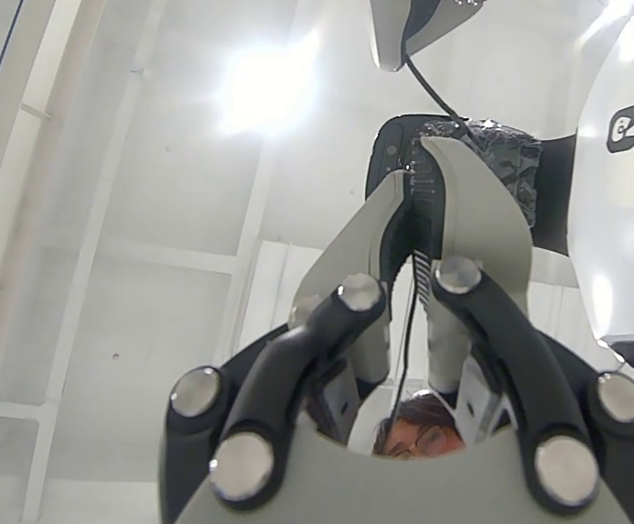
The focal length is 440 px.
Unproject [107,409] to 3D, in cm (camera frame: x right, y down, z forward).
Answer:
(-266.1, 189.8, 656.7)

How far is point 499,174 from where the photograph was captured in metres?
0.427

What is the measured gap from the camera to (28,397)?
20.930 ft

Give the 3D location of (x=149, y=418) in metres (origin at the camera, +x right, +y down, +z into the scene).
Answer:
(-2.144, 2.041, 6.652)

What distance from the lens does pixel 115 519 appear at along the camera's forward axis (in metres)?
6.216

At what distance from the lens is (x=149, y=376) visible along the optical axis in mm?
6521

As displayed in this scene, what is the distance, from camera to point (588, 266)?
1.013 ft

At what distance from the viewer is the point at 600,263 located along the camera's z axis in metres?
0.291

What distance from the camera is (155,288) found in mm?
6037

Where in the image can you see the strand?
(431, 91)

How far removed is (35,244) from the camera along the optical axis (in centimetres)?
568.1
